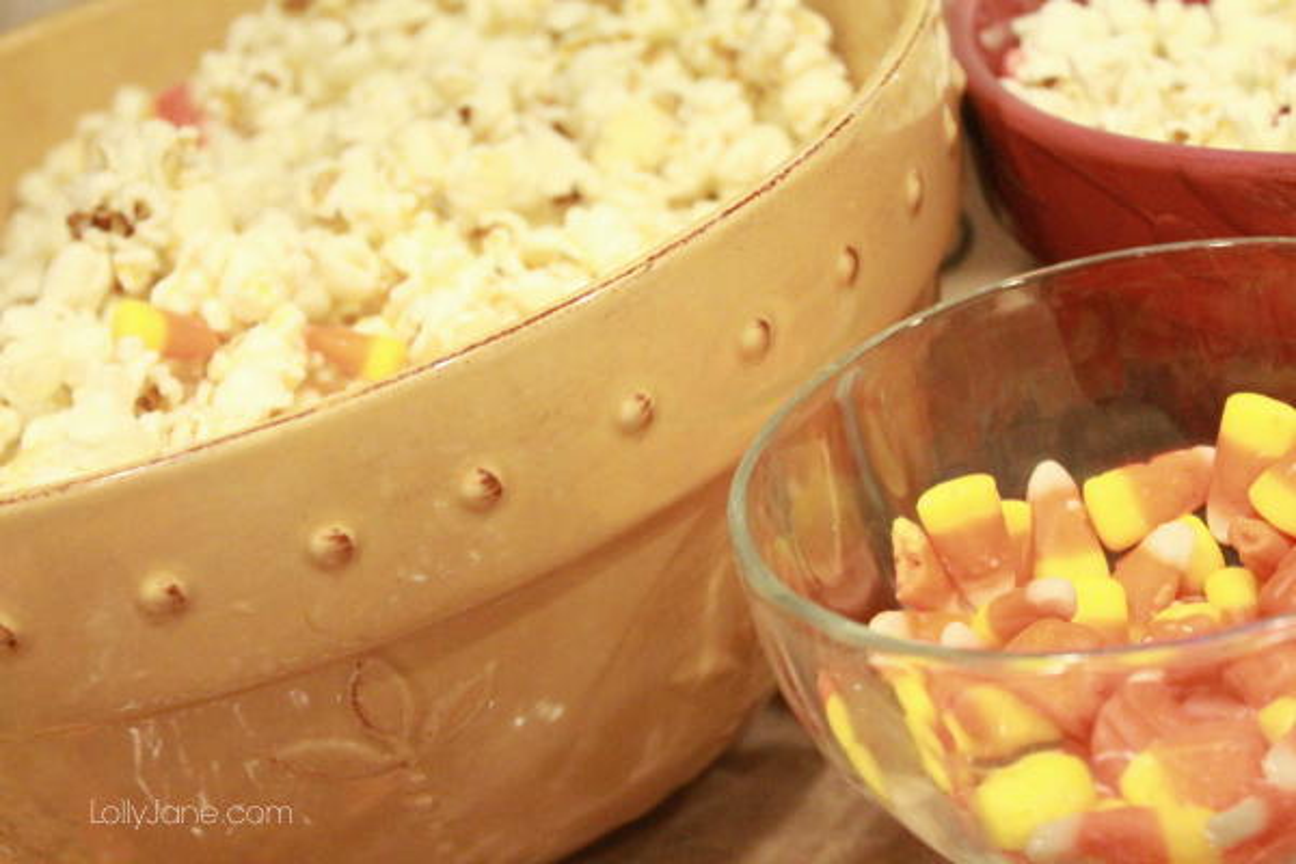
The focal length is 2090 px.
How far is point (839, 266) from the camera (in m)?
0.308
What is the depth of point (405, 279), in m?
0.359
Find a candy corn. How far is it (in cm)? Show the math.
Position in the image: (970, 536)
Edge pixels: (949, 480), (994, 597)
Span in pixels = √((994 - 949)² + (597 - 480)²) = 125 px
Real span ≈ 1.8 cm
Depth = focal length × real span / span in pixels = 2090 × 1.8 / 125 = 30.1 cm
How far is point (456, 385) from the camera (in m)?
0.276
